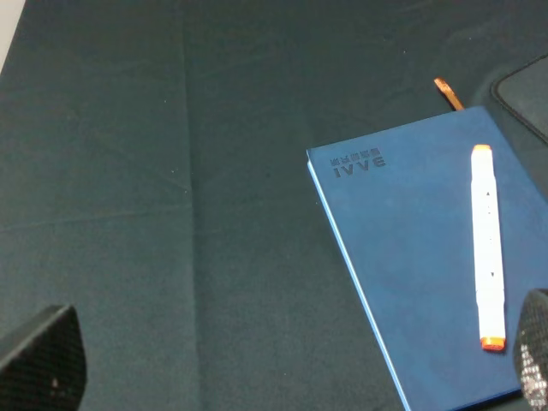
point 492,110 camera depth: 465 mm
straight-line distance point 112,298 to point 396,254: 214 mm
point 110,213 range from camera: 442 mm
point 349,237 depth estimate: 393 mm
